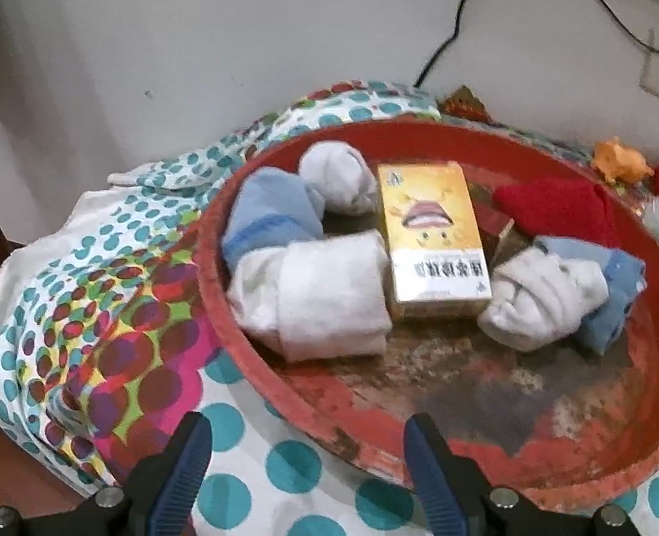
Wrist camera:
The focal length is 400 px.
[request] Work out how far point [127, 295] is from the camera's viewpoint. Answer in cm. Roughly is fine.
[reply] about 34cm
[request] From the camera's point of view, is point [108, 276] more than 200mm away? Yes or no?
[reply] yes
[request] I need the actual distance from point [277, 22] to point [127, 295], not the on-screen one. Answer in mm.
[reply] about 399mm
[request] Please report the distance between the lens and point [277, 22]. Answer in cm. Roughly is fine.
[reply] about 46cm
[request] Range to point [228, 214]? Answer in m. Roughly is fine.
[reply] about 0.23m
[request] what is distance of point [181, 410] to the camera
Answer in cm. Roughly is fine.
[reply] about 17cm
